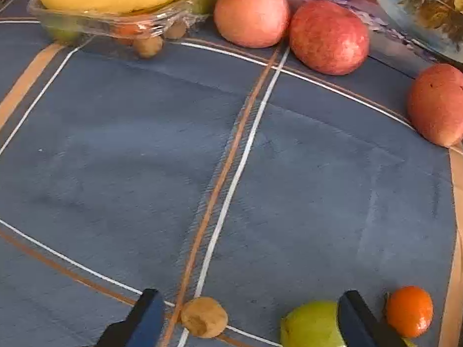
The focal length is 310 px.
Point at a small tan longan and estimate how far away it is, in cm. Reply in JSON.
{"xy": [203, 316], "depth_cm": 15.9}
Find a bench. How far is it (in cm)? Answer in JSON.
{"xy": [94, 171], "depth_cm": 19.8}
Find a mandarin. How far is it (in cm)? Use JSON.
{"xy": [409, 311], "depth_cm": 17.1}
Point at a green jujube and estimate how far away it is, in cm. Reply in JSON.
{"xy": [312, 331], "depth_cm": 15.4}
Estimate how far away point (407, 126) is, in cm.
25.9
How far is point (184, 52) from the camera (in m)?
0.25
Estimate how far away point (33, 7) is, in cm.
19.1
